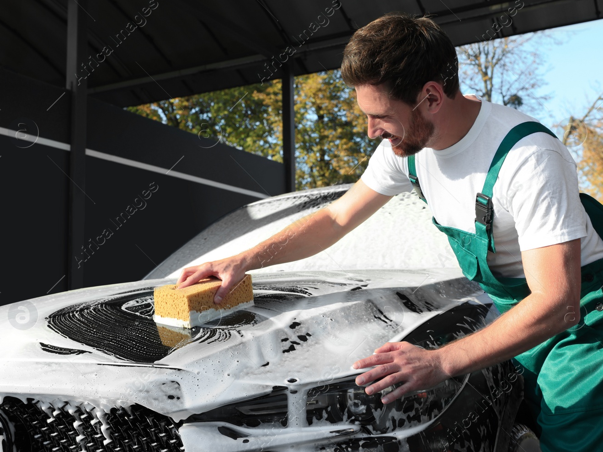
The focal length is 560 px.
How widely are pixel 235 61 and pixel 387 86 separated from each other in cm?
583

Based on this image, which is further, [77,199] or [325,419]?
[77,199]

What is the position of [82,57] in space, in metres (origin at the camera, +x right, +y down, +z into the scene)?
(-1.87, -1.44, 4.75)

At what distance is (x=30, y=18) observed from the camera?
7.55 metres

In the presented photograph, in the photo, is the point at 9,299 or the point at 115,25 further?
the point at 115,25

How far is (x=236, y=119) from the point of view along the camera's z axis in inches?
691

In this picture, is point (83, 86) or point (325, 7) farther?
point (325, 7)

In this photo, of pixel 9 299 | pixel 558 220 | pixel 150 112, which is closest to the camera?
pixel 558 220

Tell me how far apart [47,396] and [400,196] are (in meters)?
1.78

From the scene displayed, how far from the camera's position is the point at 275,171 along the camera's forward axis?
7558 millimetres

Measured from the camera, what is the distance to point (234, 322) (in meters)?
1.36

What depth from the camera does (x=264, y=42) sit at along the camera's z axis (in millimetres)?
6447

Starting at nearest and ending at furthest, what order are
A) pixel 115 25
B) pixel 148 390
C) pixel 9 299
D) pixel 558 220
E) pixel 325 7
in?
pixel 148 390, pixel 558 220, pixel 9 299, pixel 325 7, pixel 115 25

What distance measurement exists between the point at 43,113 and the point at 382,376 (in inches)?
162

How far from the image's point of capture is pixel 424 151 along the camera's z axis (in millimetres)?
1814

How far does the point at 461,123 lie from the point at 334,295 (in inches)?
24.6

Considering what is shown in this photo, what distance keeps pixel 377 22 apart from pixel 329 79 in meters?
14.6

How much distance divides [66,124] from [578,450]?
4.36 m

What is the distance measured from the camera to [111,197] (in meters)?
5.12

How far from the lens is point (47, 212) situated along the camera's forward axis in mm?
4450

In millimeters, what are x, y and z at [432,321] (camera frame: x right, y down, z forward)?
(340, 247, 1451)

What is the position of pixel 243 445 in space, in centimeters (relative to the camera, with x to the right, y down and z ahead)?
(-11, 43, 108)

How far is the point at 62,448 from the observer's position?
3.67 feet
